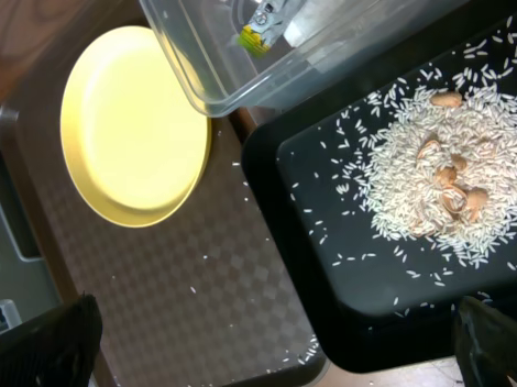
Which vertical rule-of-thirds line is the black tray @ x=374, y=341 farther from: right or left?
Left
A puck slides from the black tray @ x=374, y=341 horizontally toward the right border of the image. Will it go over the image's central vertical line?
No
